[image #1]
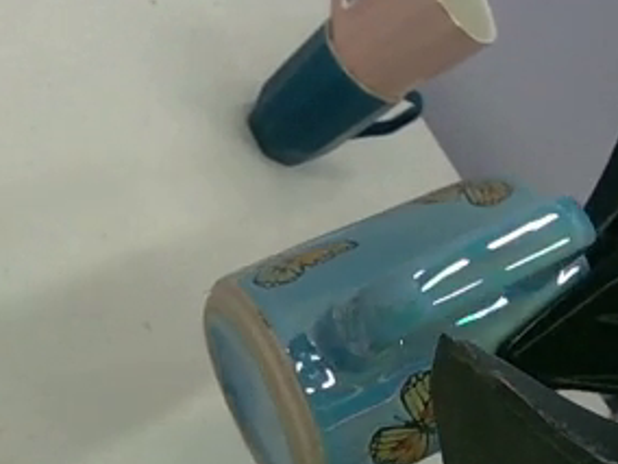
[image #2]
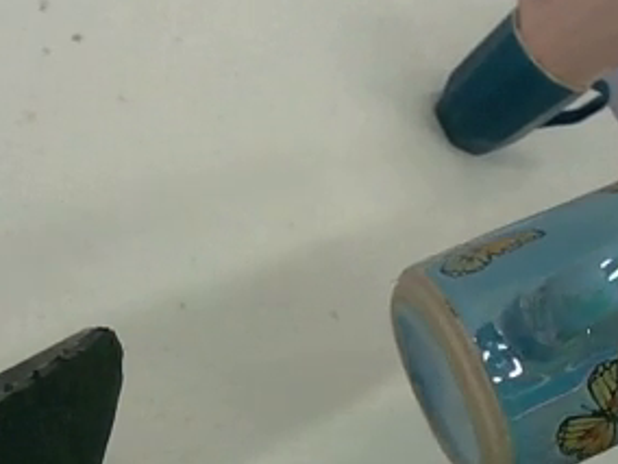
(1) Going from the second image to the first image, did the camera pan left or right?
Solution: right
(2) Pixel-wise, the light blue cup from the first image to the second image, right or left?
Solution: right
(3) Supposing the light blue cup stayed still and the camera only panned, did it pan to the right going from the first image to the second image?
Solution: no
